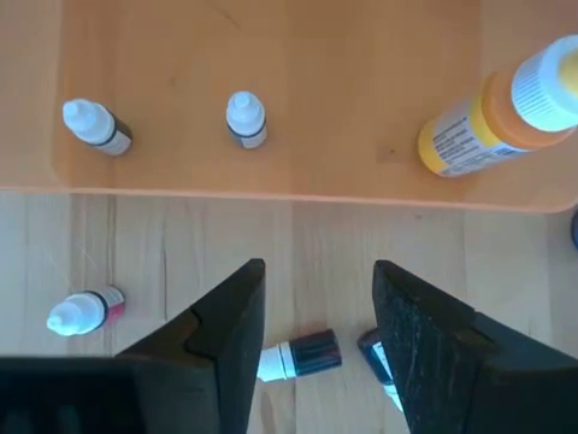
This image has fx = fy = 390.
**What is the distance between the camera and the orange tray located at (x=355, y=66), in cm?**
21.5 cm

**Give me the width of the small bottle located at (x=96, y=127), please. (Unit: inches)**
0.7 in

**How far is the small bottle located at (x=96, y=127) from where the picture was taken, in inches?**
6.7 in

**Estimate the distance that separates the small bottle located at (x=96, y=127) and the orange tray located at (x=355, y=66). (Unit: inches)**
5.4 in

